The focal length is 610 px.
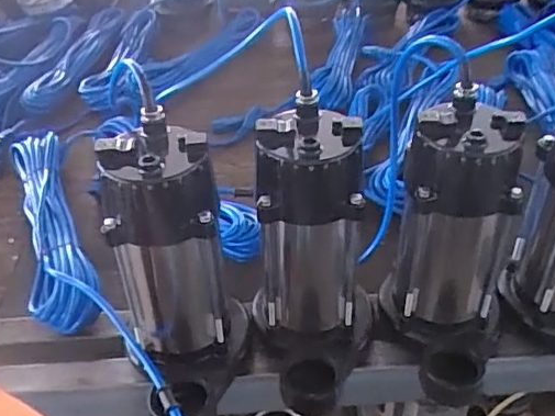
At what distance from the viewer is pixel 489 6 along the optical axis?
3.877 ft

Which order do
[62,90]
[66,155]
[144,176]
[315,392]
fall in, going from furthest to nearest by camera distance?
1. [62,90]
2. [66,155]
3. [315,392]
4. [144,176]

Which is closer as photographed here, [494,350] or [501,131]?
[501,131]

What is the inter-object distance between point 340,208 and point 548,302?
236 mm

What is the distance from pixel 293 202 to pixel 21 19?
0.86m

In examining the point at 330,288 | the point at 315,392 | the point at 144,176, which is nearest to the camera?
the point at 144,176

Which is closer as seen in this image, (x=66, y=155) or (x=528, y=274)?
(x=528, y=274)

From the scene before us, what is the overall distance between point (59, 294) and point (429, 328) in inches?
14.49

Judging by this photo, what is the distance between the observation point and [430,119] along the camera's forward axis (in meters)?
0.49

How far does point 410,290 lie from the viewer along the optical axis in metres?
0.58

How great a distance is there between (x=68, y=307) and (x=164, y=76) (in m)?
0.51

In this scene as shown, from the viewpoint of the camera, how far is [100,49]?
107.6 centimetres

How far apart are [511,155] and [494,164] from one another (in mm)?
17

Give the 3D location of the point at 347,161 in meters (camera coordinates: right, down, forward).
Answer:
(0.055, -0.036, 0.478)

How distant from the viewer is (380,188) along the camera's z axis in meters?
0.76

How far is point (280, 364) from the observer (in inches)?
23.60

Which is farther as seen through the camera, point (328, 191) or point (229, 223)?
point (229, 223)

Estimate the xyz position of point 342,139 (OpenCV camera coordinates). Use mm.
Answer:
(53, -55, 497)

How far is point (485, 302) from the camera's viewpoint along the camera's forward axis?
571mm

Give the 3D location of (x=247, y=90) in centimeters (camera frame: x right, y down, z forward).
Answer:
(-5.3, -20.9, 108.6)

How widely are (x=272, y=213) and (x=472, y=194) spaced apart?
160 mm

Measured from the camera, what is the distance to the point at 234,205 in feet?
2.32

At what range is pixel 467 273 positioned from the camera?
0.57 metres
